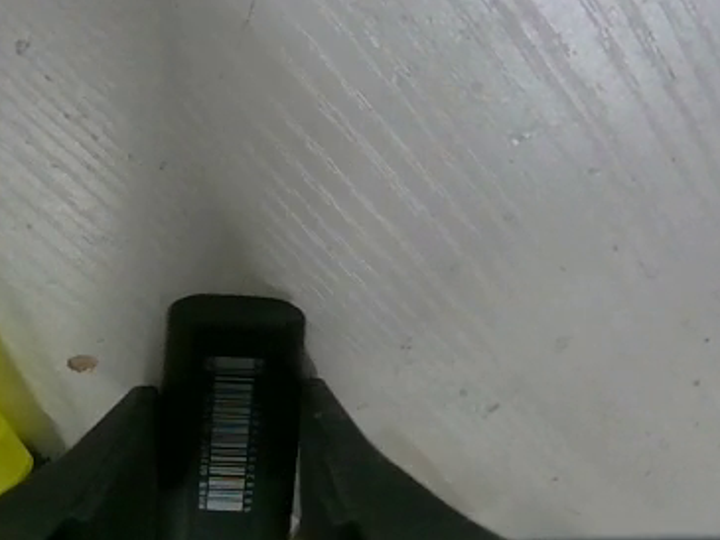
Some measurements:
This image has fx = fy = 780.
In this photo, of the point at (379,377) and the point at (265,180), the more distant one is the point at (379,377).
A straight line from the point at (379,377) to the point at (290,332) would be 25 mm long.
Along the camera's viewing axis, the point at (117,294) is 133 mm out.
The point at (707,32) appears at a camera distance of 122 mm.
The camera is separated from the point at (504,241) by 136 mm.
The point at (117,294) and the point at (265,180) are 34 mm apart.
